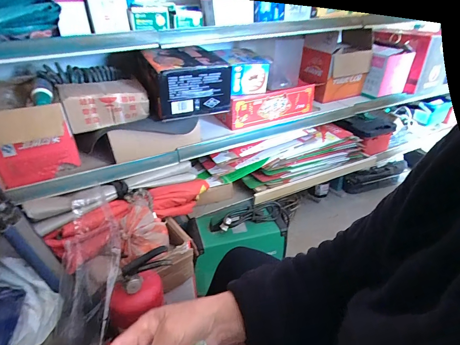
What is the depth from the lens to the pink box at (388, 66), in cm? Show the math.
Edges: (394, 44), (382, 96)
True size across the line of sight ≈ 26.8 cm
Size in the image = √((394 - 382)² + (96 - 44)²) = 53 px
Focal length ≈ 290 px
Depth = focal length · true size / size in the image = 290 · 26.8 / 53 = 146.6 cm
